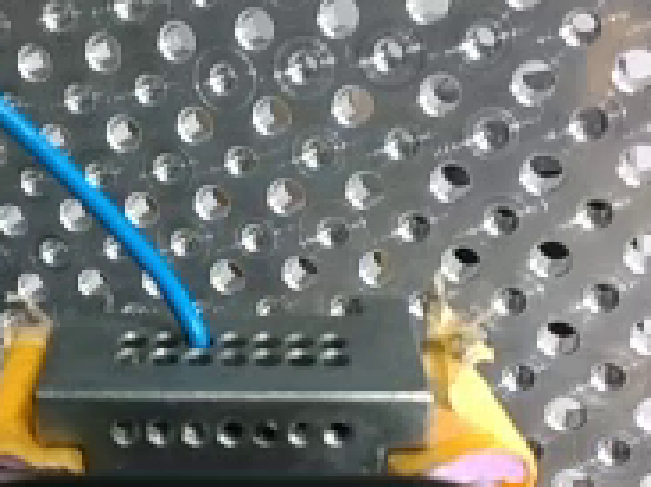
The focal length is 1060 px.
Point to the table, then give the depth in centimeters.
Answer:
(631, 133), 23.1 centimeters

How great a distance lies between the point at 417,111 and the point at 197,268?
72mm

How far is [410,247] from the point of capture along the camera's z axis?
255mm

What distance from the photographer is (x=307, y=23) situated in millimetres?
241

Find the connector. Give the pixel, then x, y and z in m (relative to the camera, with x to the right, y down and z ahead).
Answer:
[225, 375], at (-0.011, 0.015, 0.118)

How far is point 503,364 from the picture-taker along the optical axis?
26.0 centimetres

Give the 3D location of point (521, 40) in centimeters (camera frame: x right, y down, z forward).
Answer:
(4.0, -4.2, 23.0)

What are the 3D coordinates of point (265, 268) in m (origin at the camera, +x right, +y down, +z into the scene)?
(-0.015, 0.006, 0.269)

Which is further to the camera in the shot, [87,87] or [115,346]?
[87,87]

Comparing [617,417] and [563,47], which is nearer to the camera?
[563,47]

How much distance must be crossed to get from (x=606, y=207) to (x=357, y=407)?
0.14 m

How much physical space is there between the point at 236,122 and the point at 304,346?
0.14m

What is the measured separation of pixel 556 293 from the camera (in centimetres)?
25.0

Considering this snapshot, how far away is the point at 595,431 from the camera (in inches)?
10.24

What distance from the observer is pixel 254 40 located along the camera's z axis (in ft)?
0.81

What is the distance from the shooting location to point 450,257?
0.833 ft

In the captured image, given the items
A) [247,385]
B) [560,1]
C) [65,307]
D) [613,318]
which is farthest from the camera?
[65,307]

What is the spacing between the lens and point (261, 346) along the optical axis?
0.12 m

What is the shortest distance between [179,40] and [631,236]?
11.2 cm
